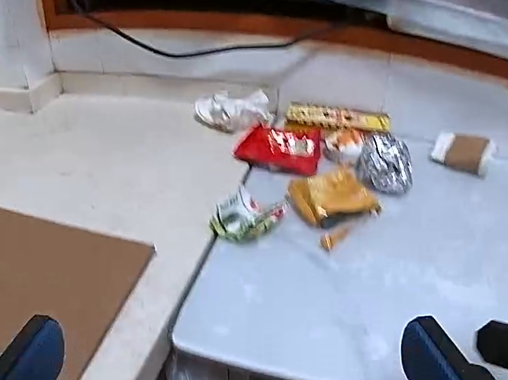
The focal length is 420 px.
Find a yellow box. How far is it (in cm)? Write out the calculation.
Position in the image: (334, 115)
Edges: (284, 113), (390, 125)
Span in the image = sqrt((390 - 284)^2 + (125 - 113)^2) = 107 px
Real span ≈ 14.4 cm
Distance from the camera = focal length * real span / span in the image = 420 * 14.4 / 107 = 56.5 cm
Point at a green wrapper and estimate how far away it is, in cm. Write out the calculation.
Position in the image: (246, 219)
Edges: (215, 207), (275, 226)
Span in the image = sqrt((275 - 215)^2 + (226 - 207)^2) = 63 px
Real span ≈ 6.0 cm
Distance from the camera = focal length * real span / span in the image = 420 * 6.0 / 63 = 40.0 cm
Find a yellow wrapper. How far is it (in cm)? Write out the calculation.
Position in the image: (331, 200)
Edges: (293, 209), (364, 185)
Span in the image = sqrt((364 - 293)^2 + (209 - 185)^2) = 75 px
Real span ≈ 7.9 cm
Distance from the camera = focal length * real span / span in the image = 420 * 7.9 / 75 = 44.2 cm
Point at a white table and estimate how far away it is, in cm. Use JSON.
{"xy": [433, 287], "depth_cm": 34.4}
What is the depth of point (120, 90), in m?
0.67
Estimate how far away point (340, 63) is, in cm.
52.7
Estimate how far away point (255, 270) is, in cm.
37.0
